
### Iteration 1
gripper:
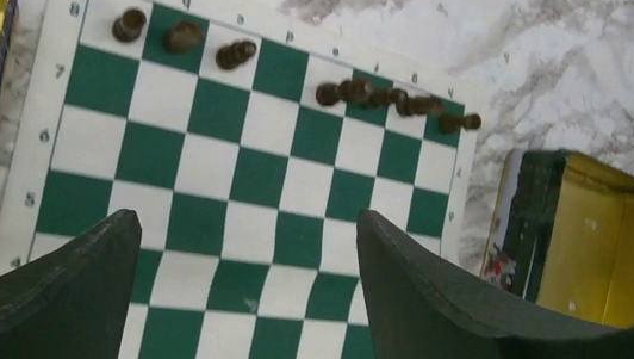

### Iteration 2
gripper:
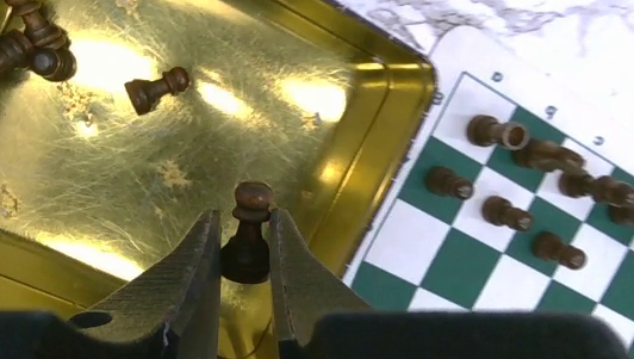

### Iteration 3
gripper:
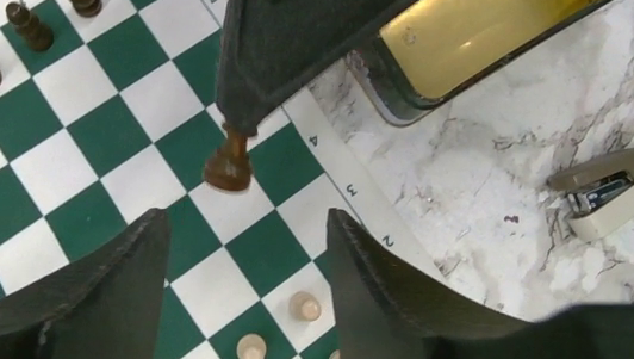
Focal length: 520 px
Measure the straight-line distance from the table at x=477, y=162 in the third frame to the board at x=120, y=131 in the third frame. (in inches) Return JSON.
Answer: {"value_in": 8.6}
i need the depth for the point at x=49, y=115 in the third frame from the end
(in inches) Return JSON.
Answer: {"value_in": 11.0}
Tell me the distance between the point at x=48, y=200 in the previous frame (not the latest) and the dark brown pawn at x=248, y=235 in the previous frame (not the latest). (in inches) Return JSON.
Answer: {"value_in": 5.3}
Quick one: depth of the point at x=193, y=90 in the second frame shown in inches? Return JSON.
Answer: {"value_in": 9.3}
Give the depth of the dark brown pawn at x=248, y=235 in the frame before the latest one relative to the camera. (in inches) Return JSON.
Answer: {"value_in": 5.6}
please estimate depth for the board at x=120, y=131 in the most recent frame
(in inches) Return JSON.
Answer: {"value_in": 11.5}
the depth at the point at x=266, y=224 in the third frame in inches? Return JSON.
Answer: {"value_in": 11.9}
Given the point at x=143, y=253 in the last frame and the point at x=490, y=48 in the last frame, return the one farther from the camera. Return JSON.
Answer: {"value": "point at x=490, y=48 in the last frame"}
